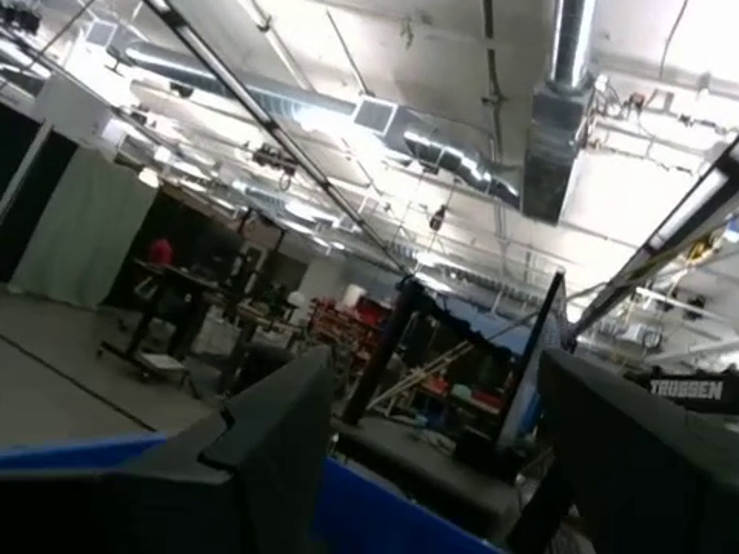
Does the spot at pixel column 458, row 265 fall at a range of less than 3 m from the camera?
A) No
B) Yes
A) No
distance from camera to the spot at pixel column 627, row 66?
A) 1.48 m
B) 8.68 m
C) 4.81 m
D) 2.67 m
D) 2.67 m
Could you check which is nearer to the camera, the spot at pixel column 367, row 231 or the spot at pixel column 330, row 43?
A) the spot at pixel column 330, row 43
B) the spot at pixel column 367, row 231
A) the spot at pixel column 330, row 43
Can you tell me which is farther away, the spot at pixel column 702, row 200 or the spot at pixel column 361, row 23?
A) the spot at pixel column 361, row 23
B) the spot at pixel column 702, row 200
A) the spot at pixel column 361, row 23
